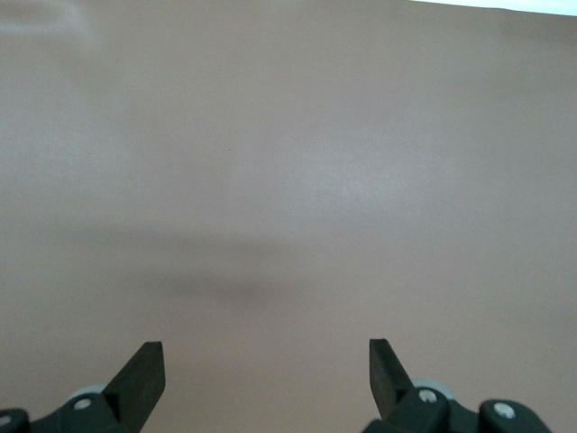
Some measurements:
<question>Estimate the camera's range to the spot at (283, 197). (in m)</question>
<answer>Close to 0.61 m.</answer>
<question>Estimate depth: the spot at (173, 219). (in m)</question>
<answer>It's roughly 0.61 m from the lens.</answer>
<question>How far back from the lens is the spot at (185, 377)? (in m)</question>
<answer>About 0.62 m.</answer>
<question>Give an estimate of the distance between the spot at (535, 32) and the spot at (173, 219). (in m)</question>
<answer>My estimate is 0.70 m.</answer>
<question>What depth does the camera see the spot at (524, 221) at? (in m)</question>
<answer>Somewhere near 0.59 m.</answer>
